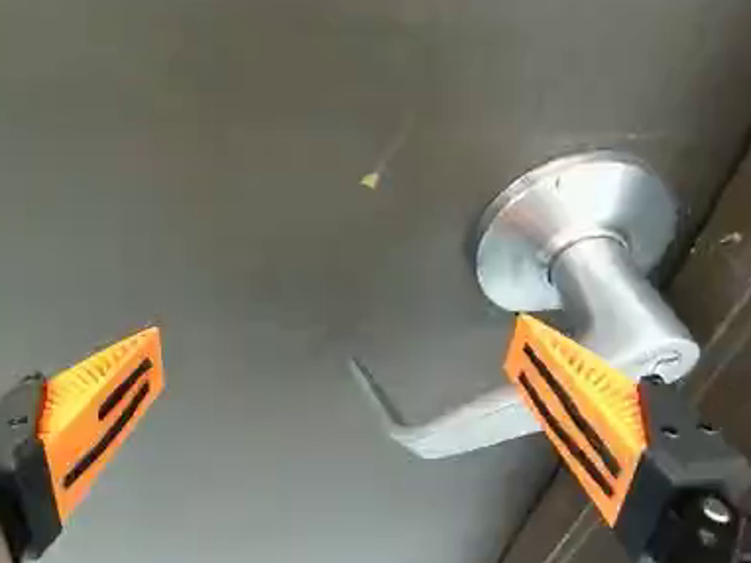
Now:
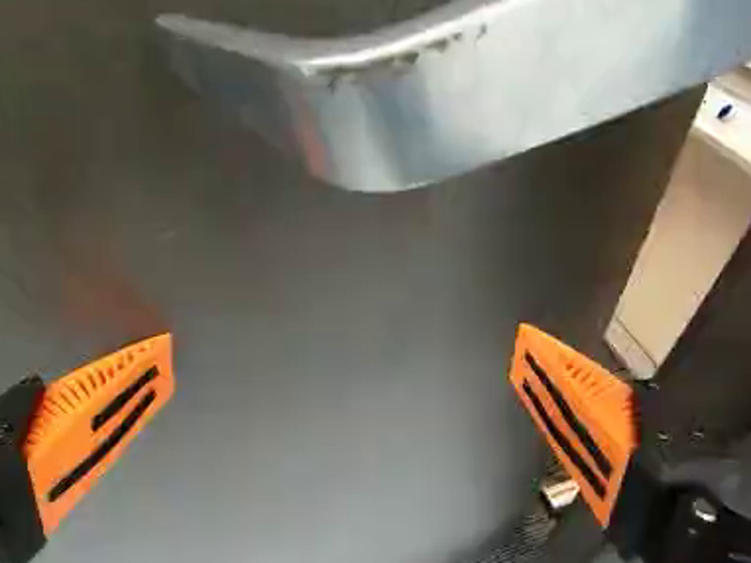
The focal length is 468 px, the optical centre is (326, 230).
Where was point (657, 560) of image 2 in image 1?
on the gripper
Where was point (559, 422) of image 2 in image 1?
on the gripper
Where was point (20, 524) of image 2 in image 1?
on the gripper
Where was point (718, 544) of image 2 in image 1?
on the gripper
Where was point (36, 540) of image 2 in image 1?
on the gripper
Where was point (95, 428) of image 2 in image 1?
on the gripper
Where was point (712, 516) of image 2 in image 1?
on the gripper
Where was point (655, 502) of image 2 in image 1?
on the gripper
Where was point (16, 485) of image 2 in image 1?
on the gripper
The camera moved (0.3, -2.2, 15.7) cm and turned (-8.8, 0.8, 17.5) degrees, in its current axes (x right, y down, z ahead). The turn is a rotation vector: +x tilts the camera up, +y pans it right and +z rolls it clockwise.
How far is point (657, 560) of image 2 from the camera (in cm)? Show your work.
Match in image 1: it moves with the camera, so can't triangulate
Depth by eye ≈ 9.2 cm
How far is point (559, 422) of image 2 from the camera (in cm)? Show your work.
Match in image 1: it moves with the camera, so can't triangulate
Depth by eye ≈ 14.8 cm
